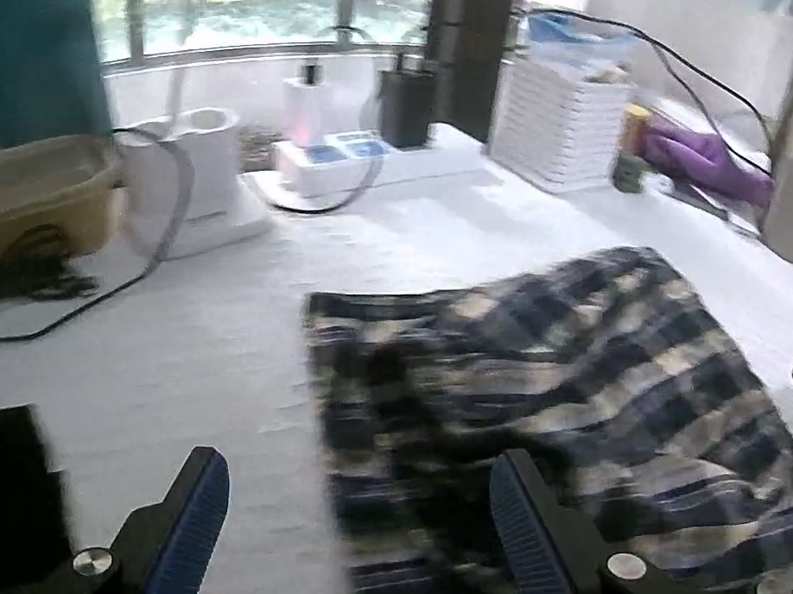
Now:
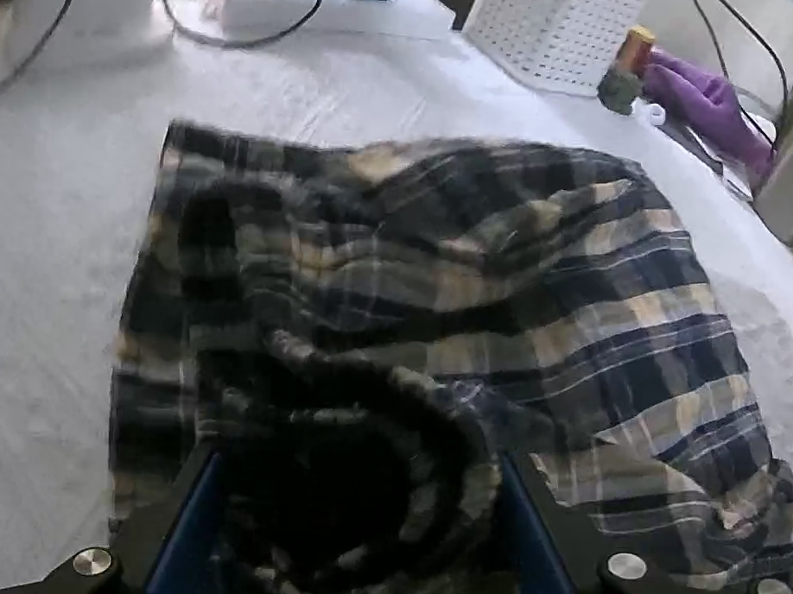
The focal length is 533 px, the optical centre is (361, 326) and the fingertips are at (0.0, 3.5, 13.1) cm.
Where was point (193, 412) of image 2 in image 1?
[388, 491]
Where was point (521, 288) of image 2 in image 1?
[583, 368]
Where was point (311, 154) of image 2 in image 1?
[413, 299]
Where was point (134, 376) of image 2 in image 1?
[340, 476]
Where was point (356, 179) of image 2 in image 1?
[462, 321]
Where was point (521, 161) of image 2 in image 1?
[564, 280]
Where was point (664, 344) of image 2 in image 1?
[690, 383]
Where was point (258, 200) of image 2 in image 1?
[414, 350]
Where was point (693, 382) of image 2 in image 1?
[716, 403]
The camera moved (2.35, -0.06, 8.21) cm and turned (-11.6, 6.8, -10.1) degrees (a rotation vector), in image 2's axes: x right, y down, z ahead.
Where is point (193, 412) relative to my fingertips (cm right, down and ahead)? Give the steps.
Match in image 1: (388, 491)
Lens distortion: too large to triangulate
Depth ≈ 14.1 cm
Right of the camera ≈ -4.7 cm
Down from the camera ≈ 2.4 cm
From the fingertips = (right, down, depth) − fingertips = (-4.7, 2.4, 14.1) − (0.0, 3.5, 13.1) = (-4.7, -1.1, 1.0) cm
Between the fingers? maybe
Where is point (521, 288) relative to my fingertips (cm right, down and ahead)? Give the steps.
Match in image 1: (583, 368)
Lens distortion: too large to triangulate
Depth ≈ 16.7 cm
Right of the camera ≈ 5.2 cm
Down from the camera ≈ -1.2 cm
From the fingertips = (right, down, depth) − fingertips = (5.2, -1.2, 16.7) − (0.0, 3.5, 13.1) = (5.2, -4.7, 3.6) cm
Between the fingers? no
